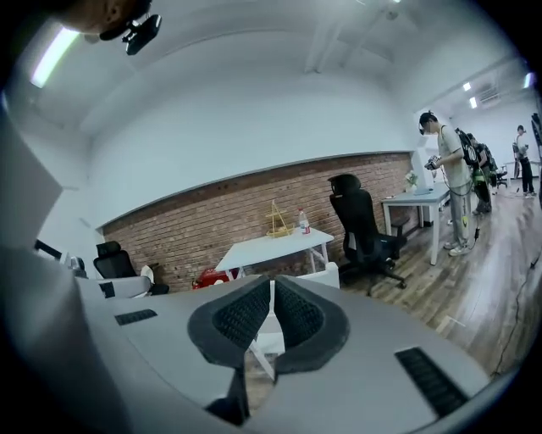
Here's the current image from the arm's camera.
The spot at (155, 219) is at a depth of 1.3m.
The depth of the spot at (333, 259) is 1.4m.
The spot at (178, 280) lies at roughly 1.3m from the camera.
The distance between the lens and the spot at (316, 102) is 1.2m.
The distance from the camera to the spot at (312, 153) is 1.2m.
distance from the spot at (155, 219) to the spot at (229, 156) is roughly 1.2m
The spot at (253, 219) lies at roughly 1.3m from the camera.
